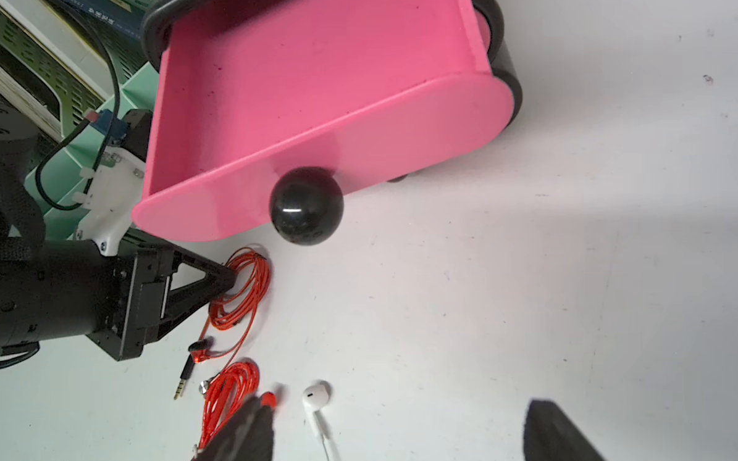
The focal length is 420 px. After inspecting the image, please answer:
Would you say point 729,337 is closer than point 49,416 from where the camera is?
Yes

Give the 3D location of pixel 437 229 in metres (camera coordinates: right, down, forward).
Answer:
(0.050, -0.002, 0.298)

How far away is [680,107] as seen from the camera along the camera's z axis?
0.251 m

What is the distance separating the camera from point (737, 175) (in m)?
0.222

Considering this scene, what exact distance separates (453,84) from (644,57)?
22.2 centimetres

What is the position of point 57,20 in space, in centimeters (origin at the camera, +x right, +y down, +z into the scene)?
(-34.0, -21.6, 45.2)

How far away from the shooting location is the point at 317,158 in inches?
6.81

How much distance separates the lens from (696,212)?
225 mm

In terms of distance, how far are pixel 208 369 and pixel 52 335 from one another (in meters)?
0.113

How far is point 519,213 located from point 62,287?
0.282m

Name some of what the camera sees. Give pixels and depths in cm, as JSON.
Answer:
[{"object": "pink drawer", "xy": [307, 41], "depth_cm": 23.4}]

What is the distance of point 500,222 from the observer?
0.278m

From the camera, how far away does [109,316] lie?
0.279 metres

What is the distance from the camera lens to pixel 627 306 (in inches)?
8.82

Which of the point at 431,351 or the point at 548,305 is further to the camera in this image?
the point at 431,351

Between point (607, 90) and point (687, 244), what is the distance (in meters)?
0.115

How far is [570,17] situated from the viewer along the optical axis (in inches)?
12.62

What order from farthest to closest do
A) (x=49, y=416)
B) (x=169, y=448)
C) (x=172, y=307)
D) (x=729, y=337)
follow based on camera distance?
(x=49, y=416) → (x=169, y=448) → (x=172, y=307) → (x=729, y=337)
